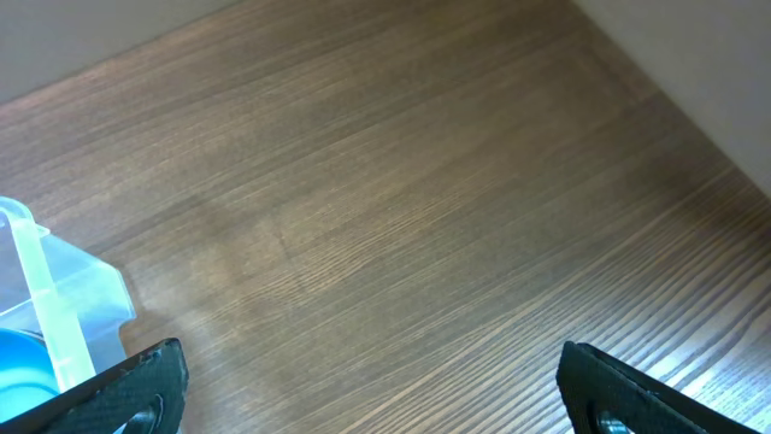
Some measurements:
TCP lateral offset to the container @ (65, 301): Left: 22.5 cm.
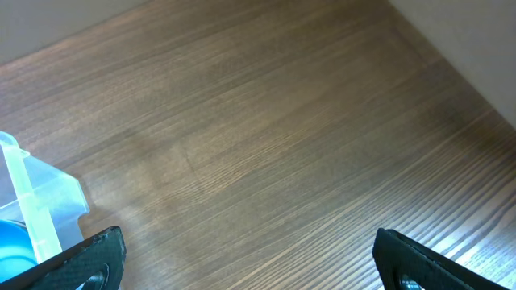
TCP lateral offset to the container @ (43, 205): Left: 22.0 cm.
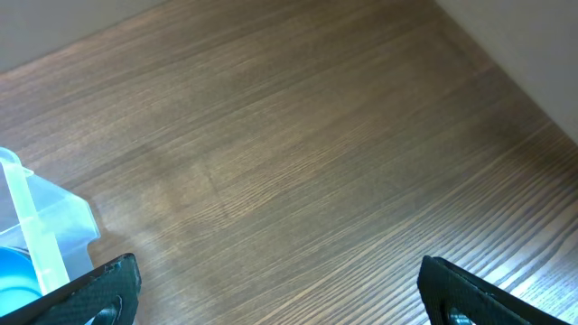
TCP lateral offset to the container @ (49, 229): Left: 21.4 cm.
